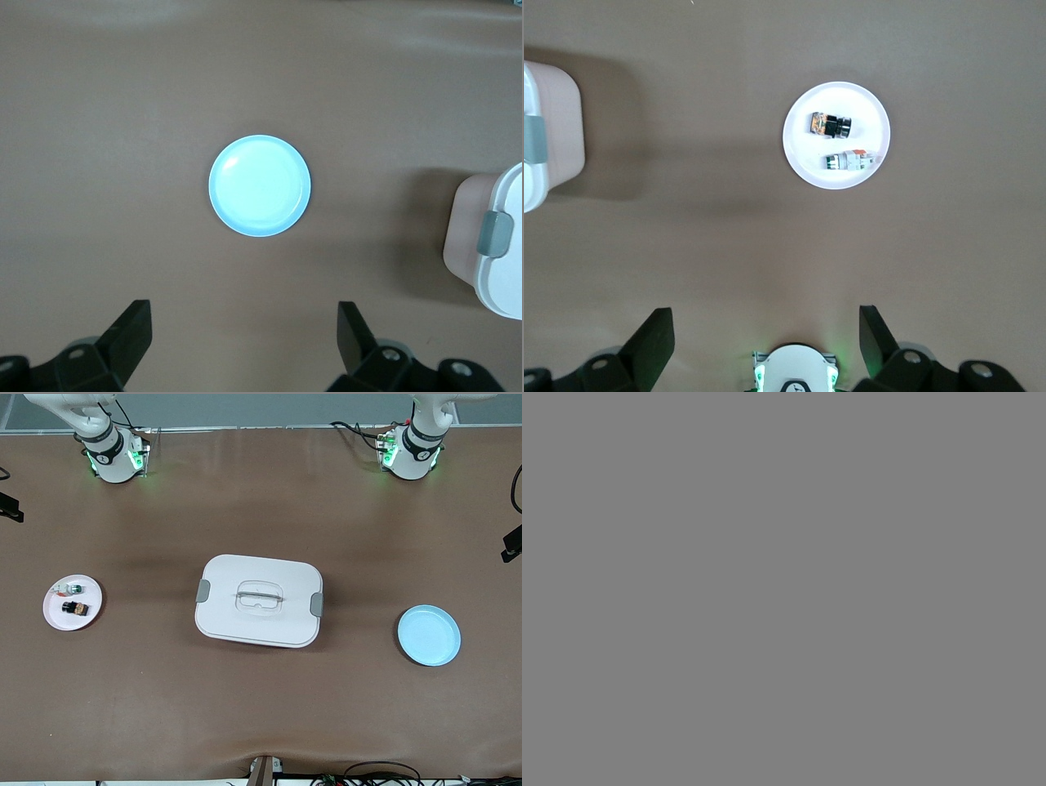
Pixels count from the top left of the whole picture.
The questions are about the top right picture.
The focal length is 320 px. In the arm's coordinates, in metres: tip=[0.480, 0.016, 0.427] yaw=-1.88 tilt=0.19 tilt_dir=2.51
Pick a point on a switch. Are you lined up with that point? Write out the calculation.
Switch: pixel (828, 125)
Going straight down, the gripper lands at: (792, 162)
Error right in the picture ≈ 0.060 m
Error up in the picture ≈ 0.066 m
Picture right, in the arm's axes = (cos(yaw), sin(yaw)) = (cos(-1.88), sin(-1.88)) = (-0.304, -0.953)
Picture up, in the arm's axes = (-sin(yaw), cos(yaw)) = (0.953, -0.304)
Move = error right × picture right + error up × picture up = 0.060 × (-0.304, -0.953) + 0.066 × (0.953, -0.304) = (0.045, -0.077) m
Target = tip + move = (0.480, 0.016) + (0.045, -0.077) = (0.525, -0.061) m
Length of the move = √(0.045² + (-0.077)²) = 0.089 m
Lined up (within 0.02 m)? 0.089 ≥ 0.02, so no
